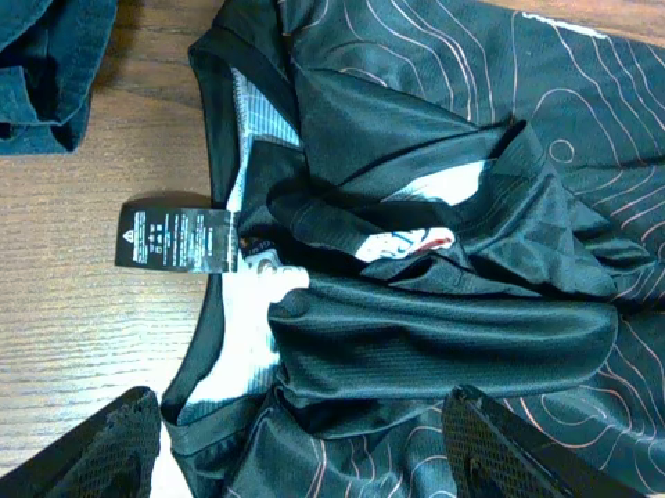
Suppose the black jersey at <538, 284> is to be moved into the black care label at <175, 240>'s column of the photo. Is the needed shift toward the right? No.
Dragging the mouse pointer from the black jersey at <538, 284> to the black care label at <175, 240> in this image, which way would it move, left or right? Left.
